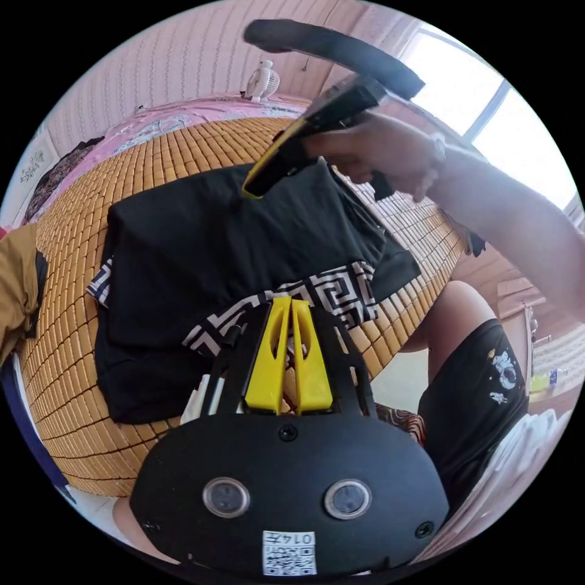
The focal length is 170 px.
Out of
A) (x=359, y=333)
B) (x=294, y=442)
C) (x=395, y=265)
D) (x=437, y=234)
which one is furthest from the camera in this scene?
(x=437, y=234)

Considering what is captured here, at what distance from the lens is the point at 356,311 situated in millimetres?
187

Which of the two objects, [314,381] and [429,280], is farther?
[429,280]

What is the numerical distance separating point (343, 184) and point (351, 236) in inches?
6.41

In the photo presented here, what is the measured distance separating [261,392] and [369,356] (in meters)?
0.172

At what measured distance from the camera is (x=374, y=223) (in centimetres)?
28.4

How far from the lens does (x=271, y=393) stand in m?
0.063

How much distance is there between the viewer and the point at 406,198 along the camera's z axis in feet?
1.376

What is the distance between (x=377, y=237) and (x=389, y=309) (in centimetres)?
12.7

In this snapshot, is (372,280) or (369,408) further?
(372,280)

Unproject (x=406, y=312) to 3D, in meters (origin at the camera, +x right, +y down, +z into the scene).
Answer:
(0.176, 0.023, 0.239)

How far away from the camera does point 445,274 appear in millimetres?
335

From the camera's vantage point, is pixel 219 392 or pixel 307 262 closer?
pixel 219 392

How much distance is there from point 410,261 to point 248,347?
0.320 metres

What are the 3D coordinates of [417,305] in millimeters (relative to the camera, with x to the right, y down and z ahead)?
(214, 12, 258)

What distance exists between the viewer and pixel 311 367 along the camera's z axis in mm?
74

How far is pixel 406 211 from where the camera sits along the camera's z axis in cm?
38.1

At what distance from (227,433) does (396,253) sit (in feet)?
1.084

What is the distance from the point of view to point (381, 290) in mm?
230

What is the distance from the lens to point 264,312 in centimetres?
10.5

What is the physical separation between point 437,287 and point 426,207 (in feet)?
1.191

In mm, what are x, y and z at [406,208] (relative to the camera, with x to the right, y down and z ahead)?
(319, -259, 392)

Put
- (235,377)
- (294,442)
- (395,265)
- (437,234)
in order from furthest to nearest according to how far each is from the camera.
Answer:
(437,234)
(395,265)
(235,377)
(294,442)
